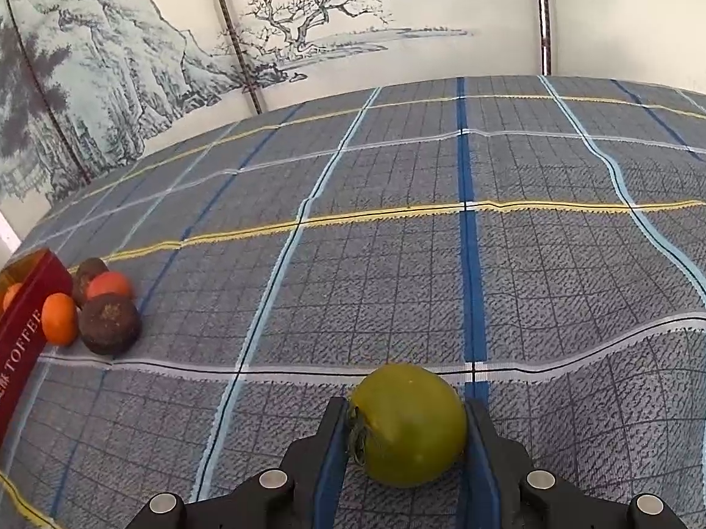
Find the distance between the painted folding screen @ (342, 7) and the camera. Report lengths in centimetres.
about 42.5 centimetres
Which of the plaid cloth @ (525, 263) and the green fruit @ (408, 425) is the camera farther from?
the plaid cloth
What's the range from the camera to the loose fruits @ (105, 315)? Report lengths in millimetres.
about 171 millimetres
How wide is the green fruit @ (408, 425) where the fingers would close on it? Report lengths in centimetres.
about 3.2 centimetres
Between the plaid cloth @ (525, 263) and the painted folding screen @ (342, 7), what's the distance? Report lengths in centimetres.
about 52.3 centimetres
